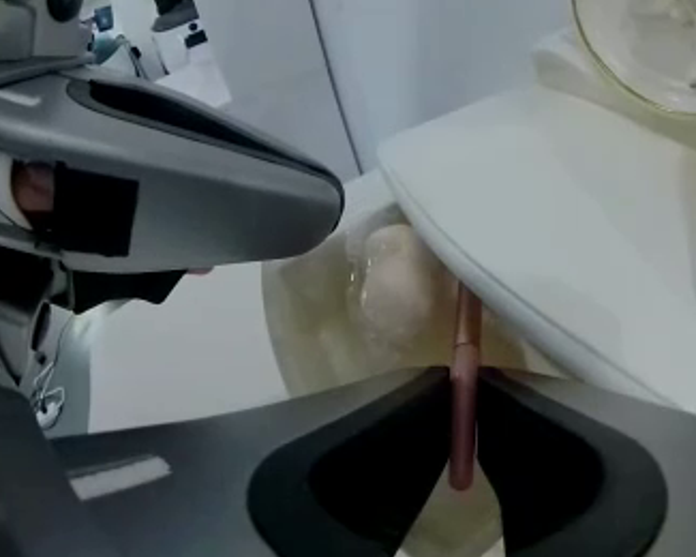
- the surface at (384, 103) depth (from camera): 0.527 m.
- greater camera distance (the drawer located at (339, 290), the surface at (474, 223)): The drawer located at (339, 290).
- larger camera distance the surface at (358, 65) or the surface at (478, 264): The surface at (358, 65).
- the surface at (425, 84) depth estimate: 0.363 m.
